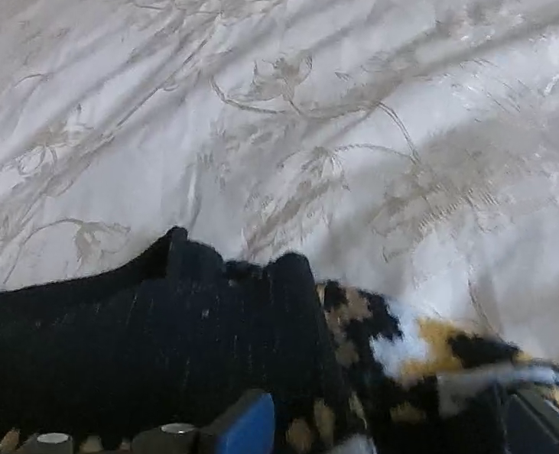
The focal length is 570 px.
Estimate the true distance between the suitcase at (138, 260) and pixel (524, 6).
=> Can't see any suitcase
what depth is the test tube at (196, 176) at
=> Test tube not found
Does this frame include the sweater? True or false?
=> True
